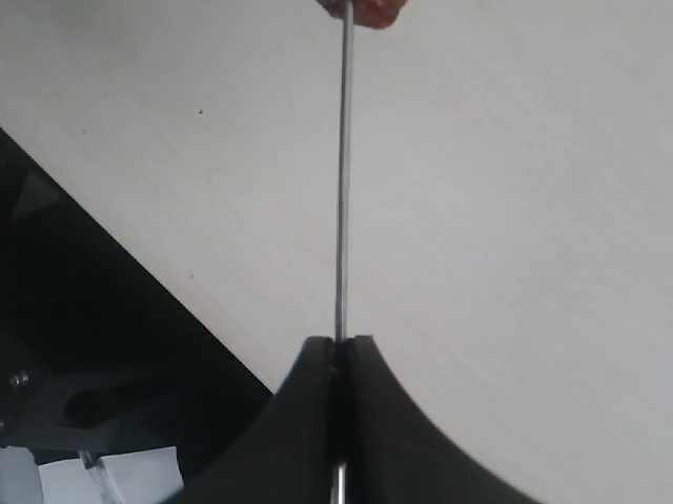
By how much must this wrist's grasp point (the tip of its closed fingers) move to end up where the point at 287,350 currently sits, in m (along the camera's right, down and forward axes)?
(-0.025, 0.025, 0.135)

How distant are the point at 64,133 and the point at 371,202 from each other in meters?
0.180

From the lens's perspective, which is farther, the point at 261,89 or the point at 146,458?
the point at 146,458

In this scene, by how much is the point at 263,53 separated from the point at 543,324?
0.551 ft

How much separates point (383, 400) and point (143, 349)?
24.3cm

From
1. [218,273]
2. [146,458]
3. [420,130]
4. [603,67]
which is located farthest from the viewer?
[146,458]

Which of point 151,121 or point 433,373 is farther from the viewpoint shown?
point 151,121

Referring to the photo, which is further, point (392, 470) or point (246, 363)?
point (246, 363)

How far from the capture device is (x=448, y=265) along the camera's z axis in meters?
0.219

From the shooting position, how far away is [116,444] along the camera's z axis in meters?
0.404

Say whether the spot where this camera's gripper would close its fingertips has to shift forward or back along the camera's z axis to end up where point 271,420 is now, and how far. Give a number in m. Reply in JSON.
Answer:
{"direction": "back", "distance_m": 0.039}

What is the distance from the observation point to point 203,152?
256mm

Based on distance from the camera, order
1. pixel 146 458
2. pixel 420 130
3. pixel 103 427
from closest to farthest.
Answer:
pixel 420 130 → pixel 103 427 → pixel 146 458

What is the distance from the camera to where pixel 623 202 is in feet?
0.627

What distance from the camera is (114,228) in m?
0.285

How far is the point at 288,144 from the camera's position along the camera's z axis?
23.8 cm

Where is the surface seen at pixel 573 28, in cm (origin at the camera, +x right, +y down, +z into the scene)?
(8.6, -7.3, 18.9)

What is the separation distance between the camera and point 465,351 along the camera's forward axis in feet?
0.727

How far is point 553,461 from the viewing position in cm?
21.4

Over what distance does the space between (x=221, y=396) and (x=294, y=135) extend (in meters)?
0.144

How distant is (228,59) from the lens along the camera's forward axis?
24.3cm

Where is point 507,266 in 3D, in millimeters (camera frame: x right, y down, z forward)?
(70, 14, 210)

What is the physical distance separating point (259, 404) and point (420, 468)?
214 mm

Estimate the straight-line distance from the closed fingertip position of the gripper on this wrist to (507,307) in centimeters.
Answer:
11.5

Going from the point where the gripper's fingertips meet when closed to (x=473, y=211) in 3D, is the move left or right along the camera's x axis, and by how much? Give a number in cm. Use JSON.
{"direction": "right", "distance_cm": 5.5}

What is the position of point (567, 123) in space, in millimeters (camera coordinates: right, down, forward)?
(86, -40, 194)
